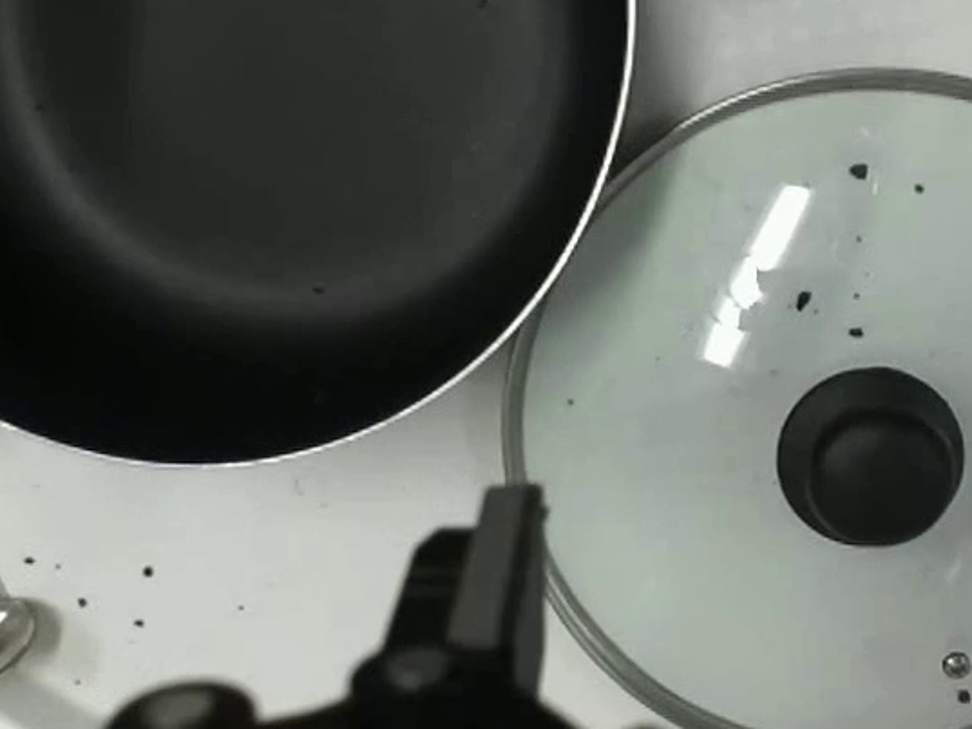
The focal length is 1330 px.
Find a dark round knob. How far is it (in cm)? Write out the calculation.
Pixel: (871, 435)
Endpoints: (777, 456), (962, 456)
Size in the image = 962 − 777 = 185 px
Real size ≈ 6.2 cm
Distance = focal length × real size ÷ size in the image = 1330 × 6.2 ÷ 185 = 44.6 cm
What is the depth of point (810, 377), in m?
0.46
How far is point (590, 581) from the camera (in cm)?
48.2
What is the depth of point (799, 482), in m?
0.46
